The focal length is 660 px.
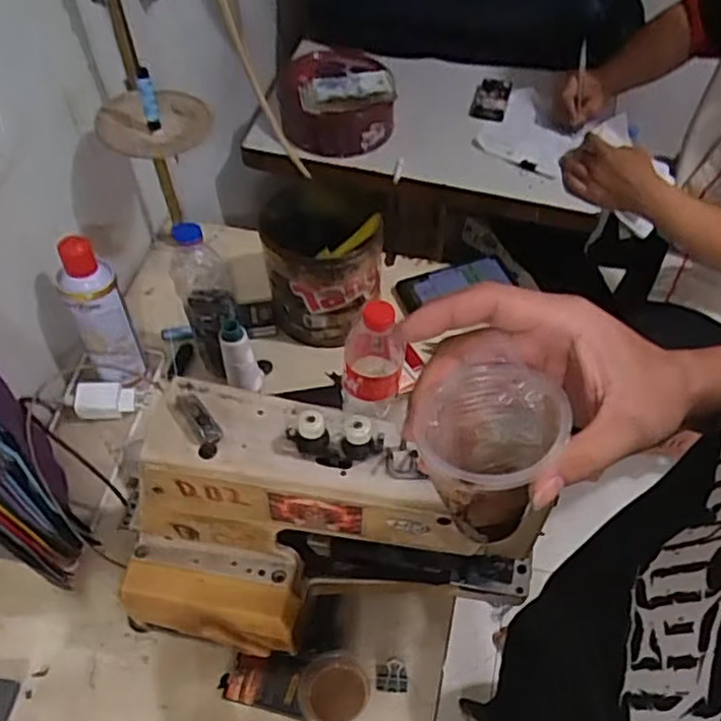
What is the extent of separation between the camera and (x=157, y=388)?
0.88 meters

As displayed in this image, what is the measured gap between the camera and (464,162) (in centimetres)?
115.0

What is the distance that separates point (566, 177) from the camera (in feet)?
3.57

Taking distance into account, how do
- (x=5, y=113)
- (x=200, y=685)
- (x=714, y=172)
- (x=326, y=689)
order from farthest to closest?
(x=714, y=172), (x=5, y=113), (x=200, y=685), (x=326, y=689)

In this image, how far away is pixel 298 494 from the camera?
0.51m

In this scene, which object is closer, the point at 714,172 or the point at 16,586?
the point at 16,586

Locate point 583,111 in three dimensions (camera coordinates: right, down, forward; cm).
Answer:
(35.5, -37.8, 112.5)

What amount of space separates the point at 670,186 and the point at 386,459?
0.79 meters

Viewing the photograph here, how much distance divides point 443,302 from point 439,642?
500 millimetres

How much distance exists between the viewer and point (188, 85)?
1.14 m

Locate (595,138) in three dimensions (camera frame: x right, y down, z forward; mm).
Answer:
(375, -337, 1118)

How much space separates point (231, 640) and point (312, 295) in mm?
441

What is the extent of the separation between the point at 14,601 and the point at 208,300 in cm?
40.3

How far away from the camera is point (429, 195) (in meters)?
1.21

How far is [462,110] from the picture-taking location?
122.6 cm

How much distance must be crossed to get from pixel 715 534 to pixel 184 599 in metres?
0.48

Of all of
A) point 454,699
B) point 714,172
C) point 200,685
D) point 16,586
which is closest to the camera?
point 200,685

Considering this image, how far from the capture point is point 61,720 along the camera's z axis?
0.63 metres

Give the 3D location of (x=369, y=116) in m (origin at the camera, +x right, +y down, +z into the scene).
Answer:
(0.019, -0.370, 1.150)

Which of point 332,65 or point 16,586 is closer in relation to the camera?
point 16,586

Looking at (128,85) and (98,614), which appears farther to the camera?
(128,85)

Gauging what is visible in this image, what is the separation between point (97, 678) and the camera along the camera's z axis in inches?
25.86

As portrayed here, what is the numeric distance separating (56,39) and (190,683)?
2.296 ft
